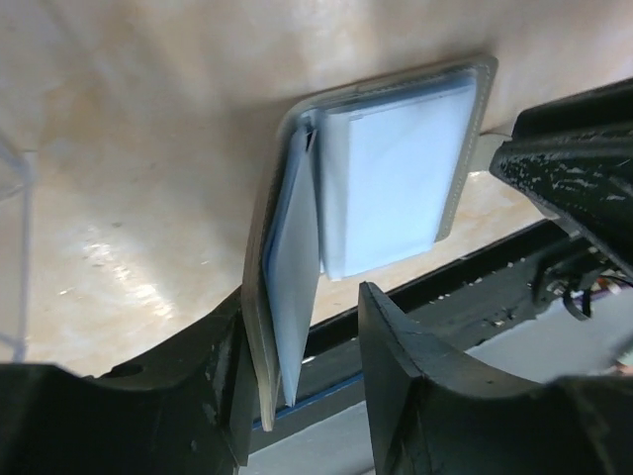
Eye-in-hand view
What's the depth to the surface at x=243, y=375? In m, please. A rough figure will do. 0.10 metres
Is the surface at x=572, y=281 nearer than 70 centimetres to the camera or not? yes
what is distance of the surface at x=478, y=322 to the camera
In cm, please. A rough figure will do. 35 centimetres
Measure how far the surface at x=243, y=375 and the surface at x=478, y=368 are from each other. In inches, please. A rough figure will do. 2 inches
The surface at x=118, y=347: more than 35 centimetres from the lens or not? no
